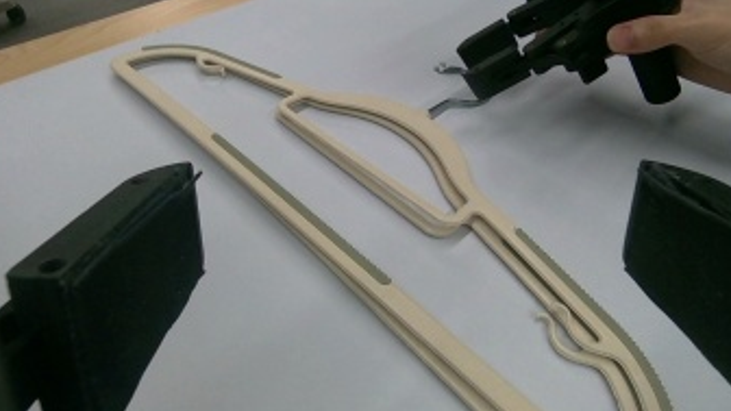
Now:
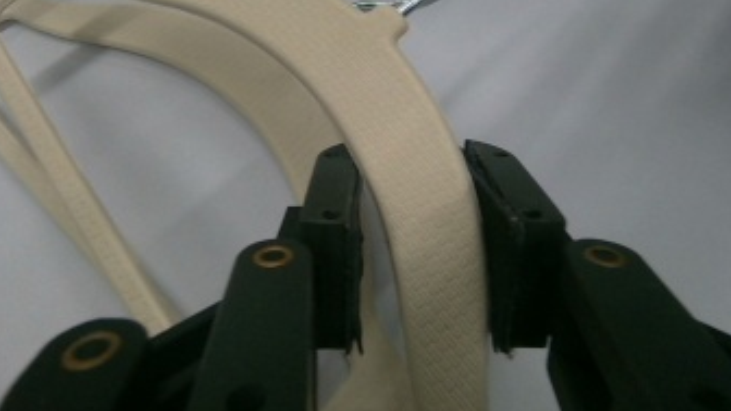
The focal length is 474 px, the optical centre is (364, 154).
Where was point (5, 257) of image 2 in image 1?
[315, 175]
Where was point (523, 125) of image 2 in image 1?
[517, 146]
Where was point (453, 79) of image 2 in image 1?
[486, 130]
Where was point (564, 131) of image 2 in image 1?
[535, 149]
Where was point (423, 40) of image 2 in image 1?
[471, 117]
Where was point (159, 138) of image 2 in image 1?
[368, 143]
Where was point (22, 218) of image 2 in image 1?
[319, 164]
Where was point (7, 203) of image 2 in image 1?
[312, 160]
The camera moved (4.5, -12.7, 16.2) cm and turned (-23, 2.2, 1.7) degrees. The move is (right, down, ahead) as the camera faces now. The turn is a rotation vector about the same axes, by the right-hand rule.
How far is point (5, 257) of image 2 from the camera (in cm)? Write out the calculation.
Match in image 1: (315, 175)
Lens distortion: small
Corrected for the turn = (315, 175) rotated by (23, -2.2, -1.7) degrees = (290, -21)
Parallax in x = 290 − 5 = 285 px
Pixels from centre = 290 − 364 = -74 px
Depth = (focal length × move right − pixels from centre × move ahead) ÷ parallax = (474 × 4.5 − (-74) × 16.2) ÷ 285 = (2133 − (-1198.8)) ÷ 285 = 3331.8 ÷ 285 = 11.7 cm
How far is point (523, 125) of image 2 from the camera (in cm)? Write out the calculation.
Match in image 1: (517, 146)
Lens distortion: small
Corrected for the turn = (517, 146) rotated by (23, -2.2, -1.7) degrees = (507, -60)
Parallax in y = -60 − 125 = -185 px
Pixels from centre = -60 − 154 = -214 px
Depth = (focal length × move down − pixels from centre × move ahead) ÷ parallax = (474 × (-12.7) − (-214) × 16.2) ÷ (-185) = (-6019.8 − (-3466.8)) ÷ (-185) = -2553 ÷ (-185) = 13.8 cm
